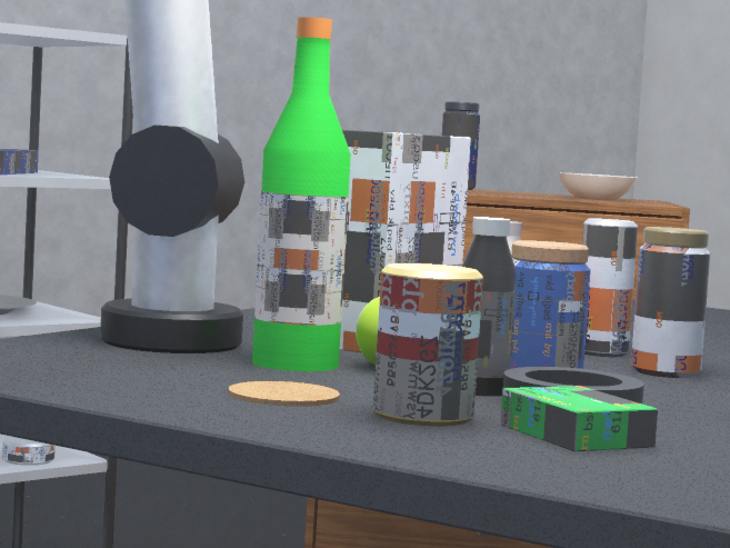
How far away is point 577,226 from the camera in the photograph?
2.235 meters

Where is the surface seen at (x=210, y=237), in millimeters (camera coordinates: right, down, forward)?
(-141, -34, 1367)

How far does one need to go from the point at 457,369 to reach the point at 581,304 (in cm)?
26.0

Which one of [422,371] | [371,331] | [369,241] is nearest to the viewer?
[422,371]

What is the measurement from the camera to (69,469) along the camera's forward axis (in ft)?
8.011

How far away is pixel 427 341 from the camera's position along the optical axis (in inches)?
41.59

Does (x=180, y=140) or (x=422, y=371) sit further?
(x=180, y=140)

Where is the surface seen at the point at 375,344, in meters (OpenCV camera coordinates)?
(0.009, 0.060, 1.285)

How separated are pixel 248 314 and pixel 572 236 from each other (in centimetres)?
73.8

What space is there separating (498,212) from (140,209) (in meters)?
0.994

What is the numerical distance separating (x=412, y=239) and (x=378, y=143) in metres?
0.102

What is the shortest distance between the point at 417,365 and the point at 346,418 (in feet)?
0.217

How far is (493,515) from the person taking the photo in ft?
2.926

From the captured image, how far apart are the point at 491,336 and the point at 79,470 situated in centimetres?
140.3

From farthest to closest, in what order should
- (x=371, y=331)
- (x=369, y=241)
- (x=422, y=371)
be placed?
(x=369, y=241)
(x=371, y=331)
(x=422, y=371)

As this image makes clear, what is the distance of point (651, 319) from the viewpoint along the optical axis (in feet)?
4.475

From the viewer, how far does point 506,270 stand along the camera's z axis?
3.944ft

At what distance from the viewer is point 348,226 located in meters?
1.407

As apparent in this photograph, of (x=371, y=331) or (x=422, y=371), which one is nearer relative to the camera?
(x=422, y=371)

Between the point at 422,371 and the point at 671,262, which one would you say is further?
the point at 671,262

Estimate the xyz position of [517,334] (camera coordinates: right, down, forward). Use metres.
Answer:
(0.131, 0.052, 1.292)

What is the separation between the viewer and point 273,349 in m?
1.278

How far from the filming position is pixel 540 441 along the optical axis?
3.391ft
